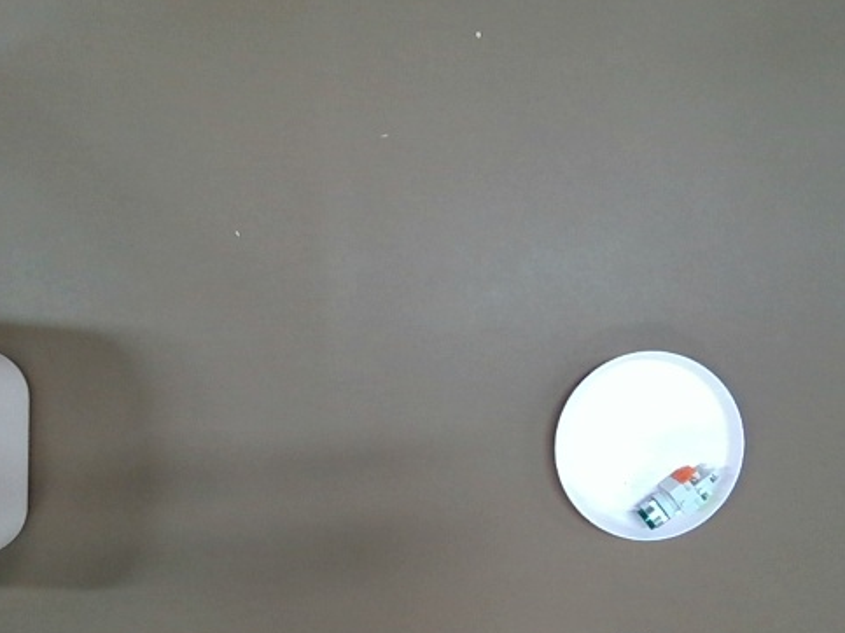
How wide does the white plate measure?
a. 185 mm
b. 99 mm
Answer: a
